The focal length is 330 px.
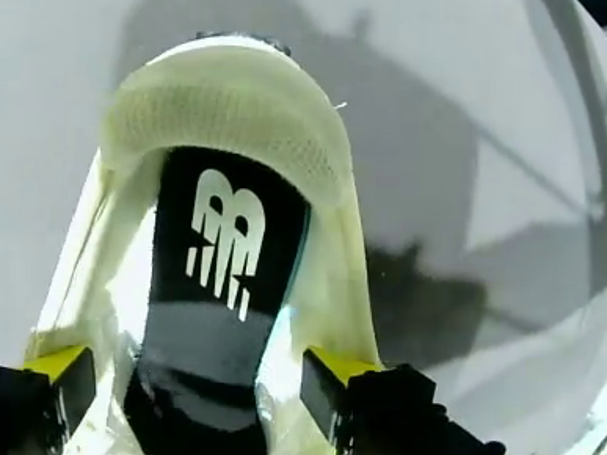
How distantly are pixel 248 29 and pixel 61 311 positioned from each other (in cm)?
15.3

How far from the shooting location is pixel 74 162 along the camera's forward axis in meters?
0.14

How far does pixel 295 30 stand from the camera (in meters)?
0.15

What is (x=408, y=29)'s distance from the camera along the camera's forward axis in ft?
0.56

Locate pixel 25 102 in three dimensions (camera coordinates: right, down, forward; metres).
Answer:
(-0.143, -0.071, 0.123)

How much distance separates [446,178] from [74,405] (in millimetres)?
213

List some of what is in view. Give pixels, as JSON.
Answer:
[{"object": "shoe", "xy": [217, 123]}]

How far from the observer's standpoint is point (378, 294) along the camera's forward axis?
0.643 ft

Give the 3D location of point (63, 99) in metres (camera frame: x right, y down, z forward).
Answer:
(-0.119, -0.069, 0.130)

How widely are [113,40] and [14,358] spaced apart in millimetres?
212

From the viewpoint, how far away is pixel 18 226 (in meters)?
0.13

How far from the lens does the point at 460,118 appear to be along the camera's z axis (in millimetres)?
188

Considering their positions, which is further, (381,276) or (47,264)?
(381,276)

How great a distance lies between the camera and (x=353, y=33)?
0.16m

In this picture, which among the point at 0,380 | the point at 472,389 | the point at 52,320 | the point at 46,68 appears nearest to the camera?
the point at 0,380

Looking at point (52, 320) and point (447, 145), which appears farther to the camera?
point (447, 145)

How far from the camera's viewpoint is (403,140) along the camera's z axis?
0.18 meters
